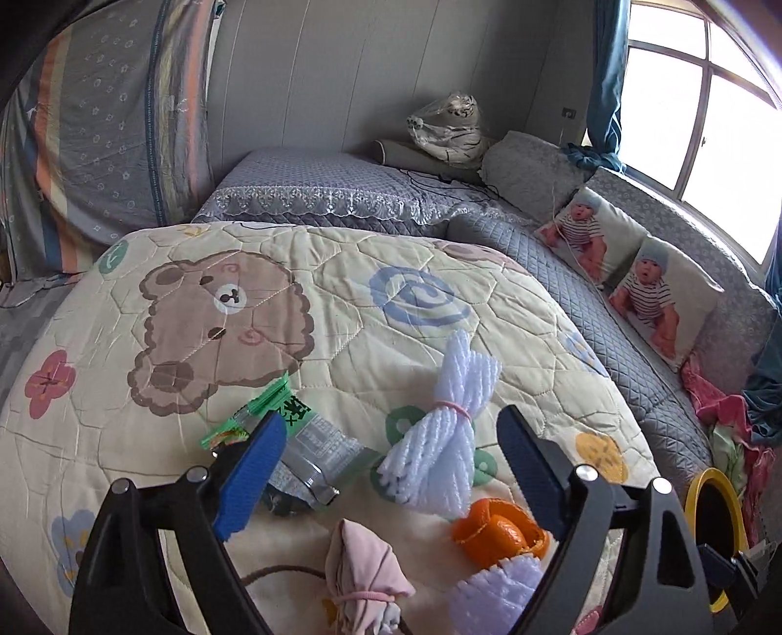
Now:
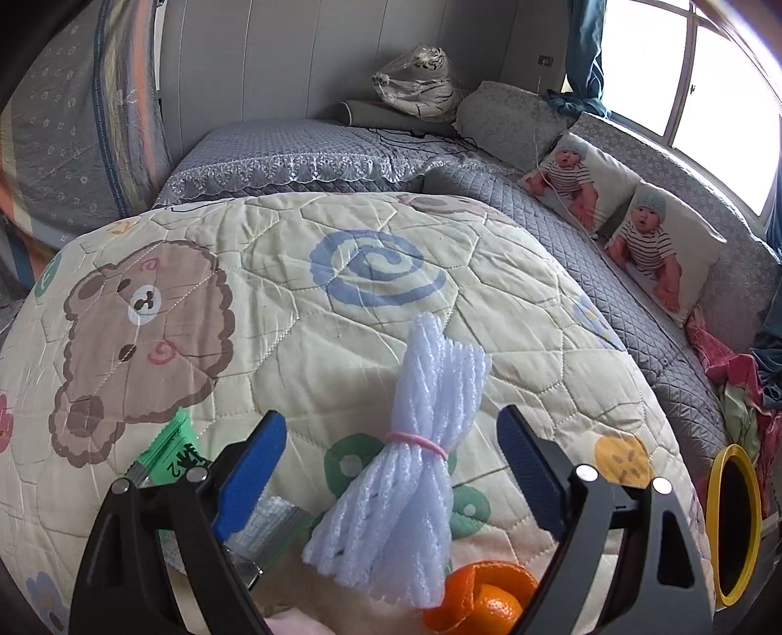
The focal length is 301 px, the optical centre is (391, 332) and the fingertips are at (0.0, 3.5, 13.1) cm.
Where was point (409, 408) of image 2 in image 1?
[449, 385]
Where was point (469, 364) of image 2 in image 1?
[487, 366]
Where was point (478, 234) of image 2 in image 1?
[496, 279]
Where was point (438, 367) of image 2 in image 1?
[467, 365]
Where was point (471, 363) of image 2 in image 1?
[488, 366]
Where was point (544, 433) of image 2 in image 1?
[537, 424]
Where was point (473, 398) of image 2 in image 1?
[489, 388]
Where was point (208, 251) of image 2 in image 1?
[283, 266]
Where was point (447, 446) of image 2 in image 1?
[471, 414]
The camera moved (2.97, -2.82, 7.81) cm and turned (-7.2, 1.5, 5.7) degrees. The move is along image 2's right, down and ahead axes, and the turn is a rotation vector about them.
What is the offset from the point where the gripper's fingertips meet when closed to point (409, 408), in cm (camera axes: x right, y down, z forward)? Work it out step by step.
Match in image 1: (449, 385)
Lens distortion: small
Without the rotation = (449, 385) rotated by (7.2, -1.5, -5.7) degrees = (443, 341)
Disparity in y = 341 - 408 = -67 px
Pixels from centre = 341 - 332 = 9 px
Depth = (focal length × move down - pixels from centre × move ahead) / disparity = (301 × (-2.82) - 9 × 7.81) / (-67) = (-848.82 - 70.29) / (-67) = -919.11 / (-67) = 13.7 cm
Right of the camera = (x - centre x) × depth / focal length = (409 - 391) × 13.7 / 301 = 0.8 cm
Down from the camera = (y - centre y) × depth / focal length = (408 - 332) × 13.7 / 301 = 3.5 cm
Offset = (right, down, depth) - fingertips = (0.8, 3.5, 13.7) - (0.0, 3.5, 13.1) = (0.8, 0.0, 0.6) cm
Between the fingers? maybe
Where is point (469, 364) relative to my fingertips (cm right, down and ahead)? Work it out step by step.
Match in image 1: (487, 366)
Lens distortion: small
Without the rotation = (487, 366) rotated by (7.2, -1.5, -5.7) degrees = (479, 319)
Disparity in y = 319 - 364 = -45 px
Pixels from centre = 319 - 332 = -13 px
Depth = (focal length × move down - pixels from centre × move ahead) / disparity = (301 × (-2.82) - (-13) × 7.81) / (-45) = (-848.82 - (-101.53)) / (-45) = -747.29 / (-45) = 16.6 cm
Right of the camera = (x - centre x) × depth / focal length = (469 - 391) × 16.6 / 301 = 4.3 cm
Down from the camera = (y - centre y) × depth / focal length = (364 - 332) × 16.6 / 301 = 1.8 cm
Offset = (right, down, depth) - fingertips = (4.3, 1.8, 16.6) - (0.0, 3.5, 13.1) = (4.3, -1.7, 3.5) cm
Between the fingers? no
